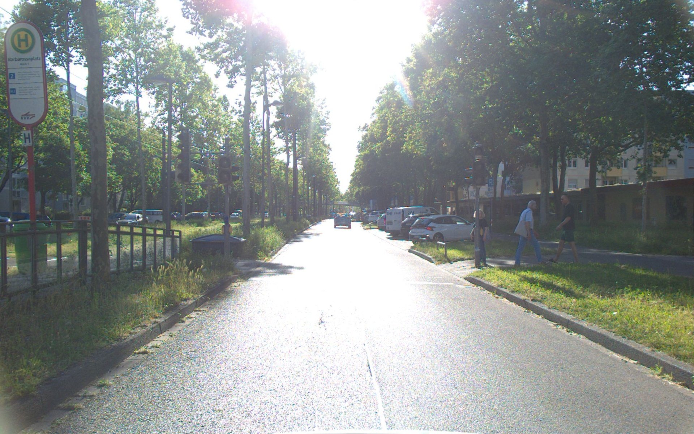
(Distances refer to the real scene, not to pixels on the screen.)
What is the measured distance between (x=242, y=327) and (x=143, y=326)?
1.34 metres

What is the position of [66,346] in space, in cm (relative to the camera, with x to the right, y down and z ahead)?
(-269, 119, 548)

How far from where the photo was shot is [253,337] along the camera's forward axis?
724cm

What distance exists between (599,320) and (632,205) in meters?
56.4

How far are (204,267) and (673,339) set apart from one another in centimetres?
1006

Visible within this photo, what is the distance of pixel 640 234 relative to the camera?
900 inches

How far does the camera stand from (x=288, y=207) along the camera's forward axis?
4582cm

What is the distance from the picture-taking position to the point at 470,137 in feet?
130

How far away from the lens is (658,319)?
7.32 meters

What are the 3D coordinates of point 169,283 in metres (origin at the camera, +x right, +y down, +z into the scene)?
(-3.14, 1.14, 10.03)

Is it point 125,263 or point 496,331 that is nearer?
point 496,331

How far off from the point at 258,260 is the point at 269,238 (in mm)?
3142

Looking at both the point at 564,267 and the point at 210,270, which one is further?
the point at 564,267

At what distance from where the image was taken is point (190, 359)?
610 centimetres

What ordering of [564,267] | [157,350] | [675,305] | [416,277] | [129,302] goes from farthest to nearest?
[416,277] > [564,267] > [675,305] > [129,302] > [157,350]

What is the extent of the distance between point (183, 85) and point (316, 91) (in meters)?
18.4

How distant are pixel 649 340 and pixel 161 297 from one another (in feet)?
20.9

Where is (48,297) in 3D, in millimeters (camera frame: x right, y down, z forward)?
(-3711, 975, 7135)

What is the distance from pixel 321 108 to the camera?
68950mm

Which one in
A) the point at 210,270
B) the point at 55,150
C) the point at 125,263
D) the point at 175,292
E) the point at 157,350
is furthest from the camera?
the point at 55,150

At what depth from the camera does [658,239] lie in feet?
67.4

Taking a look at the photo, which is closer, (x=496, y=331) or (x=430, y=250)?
(x=496, y=331)

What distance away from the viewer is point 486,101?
37401mm
